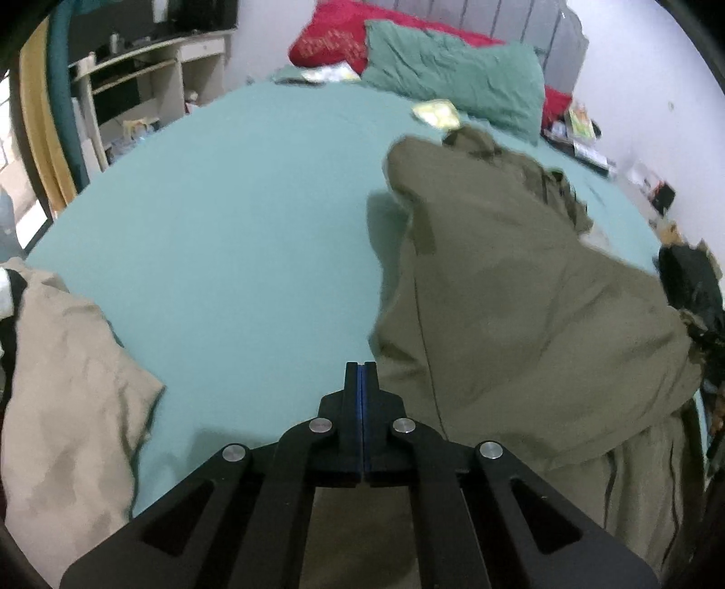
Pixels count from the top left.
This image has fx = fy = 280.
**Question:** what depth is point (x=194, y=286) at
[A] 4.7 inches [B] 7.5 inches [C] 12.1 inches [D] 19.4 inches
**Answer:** [B] 7.5 inches

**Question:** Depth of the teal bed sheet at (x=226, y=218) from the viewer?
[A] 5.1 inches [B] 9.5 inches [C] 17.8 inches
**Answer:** [B] 9.5 inches

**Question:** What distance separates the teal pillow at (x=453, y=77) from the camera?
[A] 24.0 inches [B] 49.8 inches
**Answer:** [A] 24.0 inches

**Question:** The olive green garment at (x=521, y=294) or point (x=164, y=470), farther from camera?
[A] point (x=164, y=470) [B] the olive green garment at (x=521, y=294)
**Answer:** [B] the olive green garment at (x=521, y=294)

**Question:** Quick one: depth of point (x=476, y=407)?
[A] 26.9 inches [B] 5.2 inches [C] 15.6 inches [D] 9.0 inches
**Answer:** [B] 5.2 inches

